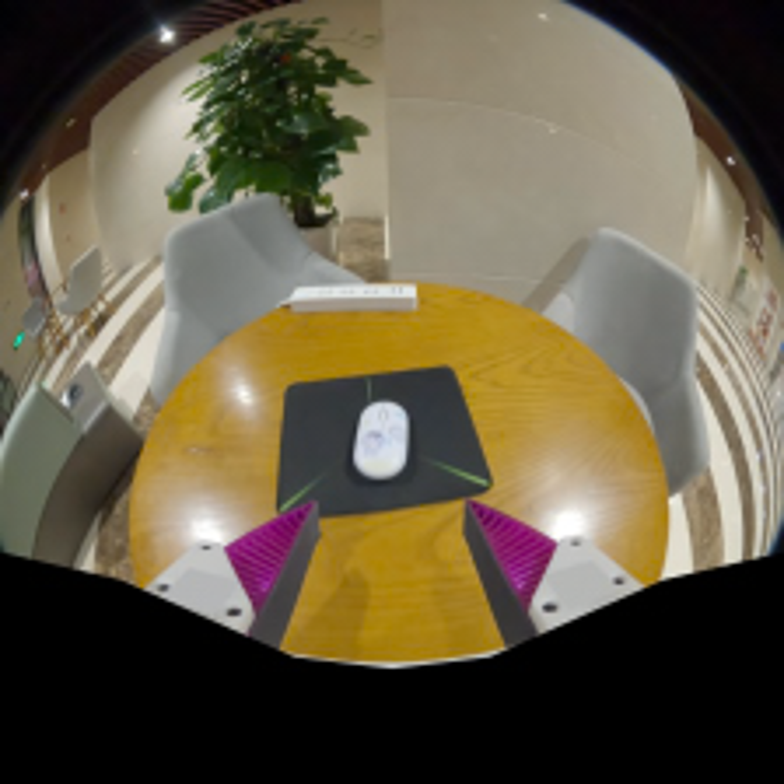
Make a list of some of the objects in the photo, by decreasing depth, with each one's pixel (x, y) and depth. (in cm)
- gray chair: [229, 267], 93.0 cm
- white power strip: [365, 295], 53.2 cm
- black mouse pad: [320, 418], 39.4 cm
- white computer mouse: [383, 435], 34.4 cm

